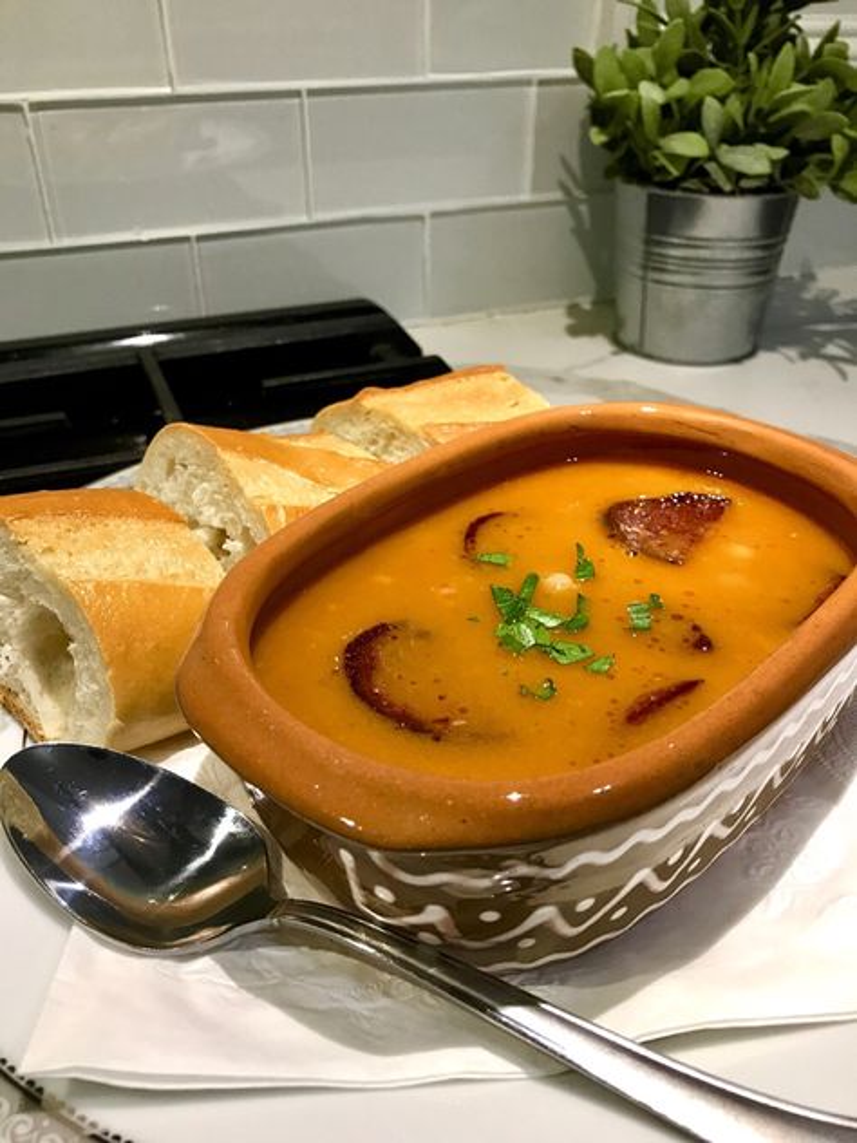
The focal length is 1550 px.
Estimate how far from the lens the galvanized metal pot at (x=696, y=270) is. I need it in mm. 848 mm
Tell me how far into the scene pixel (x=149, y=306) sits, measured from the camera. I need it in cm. 86.4 cm
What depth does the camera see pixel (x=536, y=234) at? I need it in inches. 37.1 in
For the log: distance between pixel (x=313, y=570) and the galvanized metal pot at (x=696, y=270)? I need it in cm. 39.9 cm
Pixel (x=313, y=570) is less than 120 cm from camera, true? Yes
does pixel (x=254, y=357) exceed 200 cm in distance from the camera No
